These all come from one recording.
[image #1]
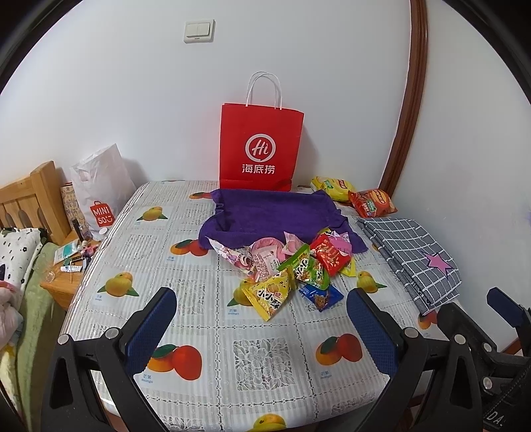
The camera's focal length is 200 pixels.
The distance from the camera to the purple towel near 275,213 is 55.3 cm.
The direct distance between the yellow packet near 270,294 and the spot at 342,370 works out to 16.7 cm.
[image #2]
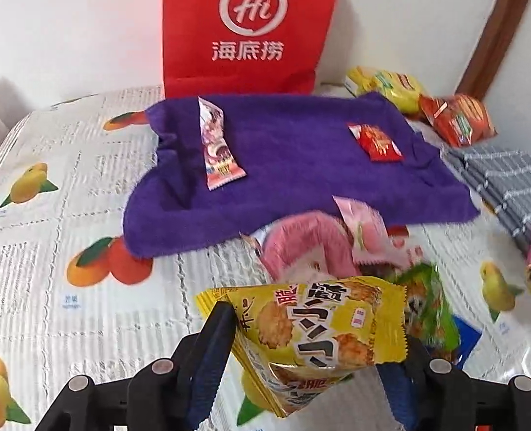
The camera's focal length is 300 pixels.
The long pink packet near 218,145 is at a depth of 30.0 cm.
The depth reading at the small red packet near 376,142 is 35.7 cm.
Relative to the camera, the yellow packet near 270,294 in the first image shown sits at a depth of 30.7 cm.
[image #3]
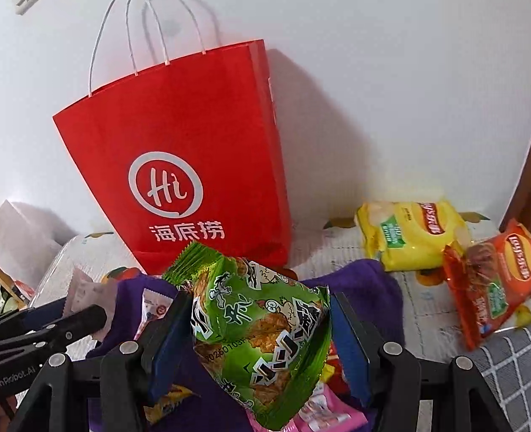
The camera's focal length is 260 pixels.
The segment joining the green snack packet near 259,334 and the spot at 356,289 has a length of 20.8 cm.
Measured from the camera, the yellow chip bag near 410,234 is 29.4 cm away.
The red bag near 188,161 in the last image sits 23.3 cm from the camera.
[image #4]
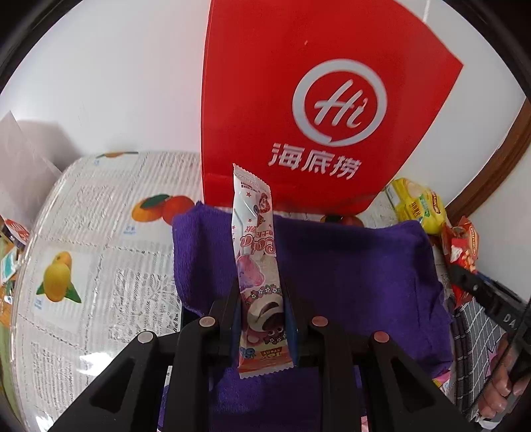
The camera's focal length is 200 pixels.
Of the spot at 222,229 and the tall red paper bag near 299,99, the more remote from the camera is the spot at 222,229.
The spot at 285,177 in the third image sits 37.1 cm from the camera.
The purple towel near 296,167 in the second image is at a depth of 32.8 cm.
